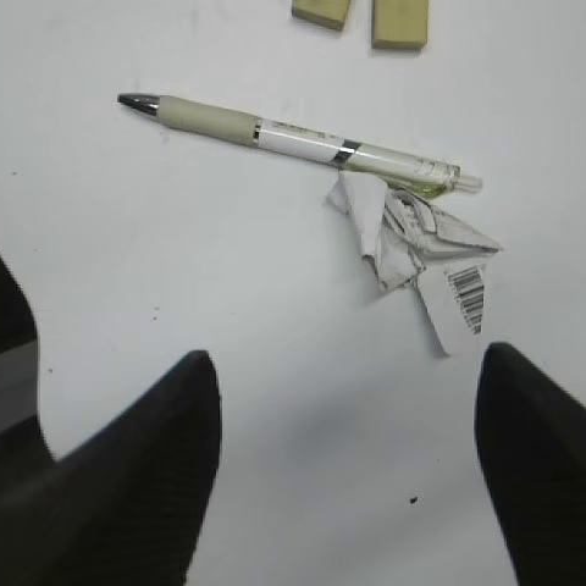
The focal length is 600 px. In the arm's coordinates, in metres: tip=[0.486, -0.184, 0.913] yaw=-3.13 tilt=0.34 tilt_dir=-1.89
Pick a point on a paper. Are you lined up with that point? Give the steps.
Paper: pixel (416, 244)
Where the gripper would land: (310, 296)
Offset right in the image ≈ 0.042 m
Offset up in the image ≈ 0.023 m
Image right, in the arm's axes = (cos(yaw), sin(yaw)) = (cos(-3.13), sin(-3.13)) = (-1.000, -0.012)
Image up, in the arm's axes = (-sin(yaw), cos(yaw)) = (0.012, -1.000)
Move = offset right × image right + offset up × image up = 0.042 × (-1.000, -0.012) + 0.023 × (0.012, -1.000) = (-0.042, -0.024) m
New position = tip + move = (0.486, -0.184) + (-0.042, -0.024) = (0.444, -0.208) m
Length of the move = √((-0.042)² + (-0.024)²) = 0.048 m
Lined up (within 0.02 m)? 0.048 ≥ 0.02, so no
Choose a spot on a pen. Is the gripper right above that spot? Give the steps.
Pen: pixel (430, 177)
Where the gripper would land: (310, 296)
Offset right in the image ≈ 0.051 m
Offset up in the image ≈ 0.050 m
Image right, in the arm's axes = (cos(yaw), sin(yaw)) = (cos(-3.13), sin(-3.13)) = (-1.000, -0.012)
Image up, in the arm's axes = (-sin(yaw), cos(yaw)) = (0.012, -1.000)
Move = offset right × image right + offset up × image up = 0.051 × (-1.000, -0.012) + 0.050 × (0.012, -1.000) = (-0.050, -0.051) m
New position = tip + move = (0.486, -0.184) + (-0.050, -0.051) = (0.436, -0.235) m
Length of the move = √((-0.050)² + (-0.051)²) = 0.071 m
Lined up (within 0.02 m)? 0.071 ≥ 0.02, so no
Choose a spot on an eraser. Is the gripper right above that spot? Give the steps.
Eraser: pixel (399, 27)
Where the gripper would land: (310, 296)
Offset right in the image ≈ 0.034 m
Offset up in the image ≈ 0.108 m
Image right, in the arm's axes = (cos(yaw), sin(yaw)) = (cos(-3.13), sin(-3.13)) = (-1.000, -0.012)
Image up, in the arm's axes = (-sin(yaw), cos(yaw)) = (0.012, -1.000)
Move = offset right × image right + offset up × image up = 0.034 × (-1.000, -0.012) + 0.108 × (0.012, -1.000) = (-0.033, -0.108) m
New position = tip + move = (0.486, -0.184) + (-0.033, -0.108) = (0.453, -0.292) m
Length of the move = √((-0.033)² + (-0.108)²) = 0.113 m
Lined up (within 0.02 m)? 0.113 ≥ 0.02, so no
